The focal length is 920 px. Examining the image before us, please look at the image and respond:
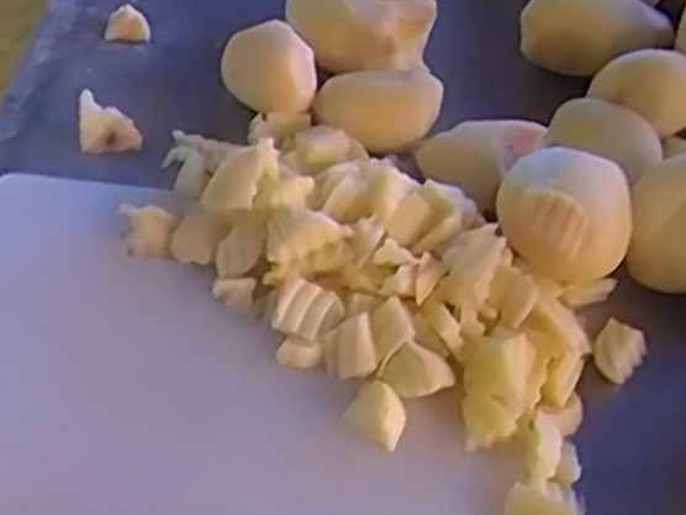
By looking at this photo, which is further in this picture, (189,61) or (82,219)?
(189,61)

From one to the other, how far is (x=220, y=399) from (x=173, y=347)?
0.034 meters

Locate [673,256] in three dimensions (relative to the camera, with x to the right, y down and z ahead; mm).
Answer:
(152, -1, 419)

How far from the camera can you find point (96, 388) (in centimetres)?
39.9

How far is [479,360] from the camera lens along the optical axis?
1.261 feet

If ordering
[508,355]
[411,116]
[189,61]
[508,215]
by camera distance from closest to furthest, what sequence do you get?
[508,355]
[508,215]
[411,116]
[189,61]

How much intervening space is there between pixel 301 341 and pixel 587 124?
7.97 inches

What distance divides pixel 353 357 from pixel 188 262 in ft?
0.309

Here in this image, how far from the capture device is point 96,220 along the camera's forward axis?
448mm

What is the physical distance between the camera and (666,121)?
0.486 meters

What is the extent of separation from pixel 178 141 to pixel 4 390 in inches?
6.44

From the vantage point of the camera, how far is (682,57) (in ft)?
1.589

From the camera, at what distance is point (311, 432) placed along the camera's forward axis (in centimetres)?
38.1

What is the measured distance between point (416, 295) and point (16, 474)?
0.182 m

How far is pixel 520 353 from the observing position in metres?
0.380

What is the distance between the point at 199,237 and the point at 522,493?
18.6 cm

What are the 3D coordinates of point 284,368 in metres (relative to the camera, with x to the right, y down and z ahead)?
(-0.025, 0.048, 0.399)

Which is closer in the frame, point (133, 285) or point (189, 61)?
point (133, 285)

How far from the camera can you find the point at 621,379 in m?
0.412

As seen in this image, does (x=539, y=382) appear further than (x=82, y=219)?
No

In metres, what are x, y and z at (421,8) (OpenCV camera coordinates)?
(0.044, -0.141, 0.516)

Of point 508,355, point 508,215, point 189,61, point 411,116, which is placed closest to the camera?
point 508,355

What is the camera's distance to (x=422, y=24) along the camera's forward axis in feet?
1.691
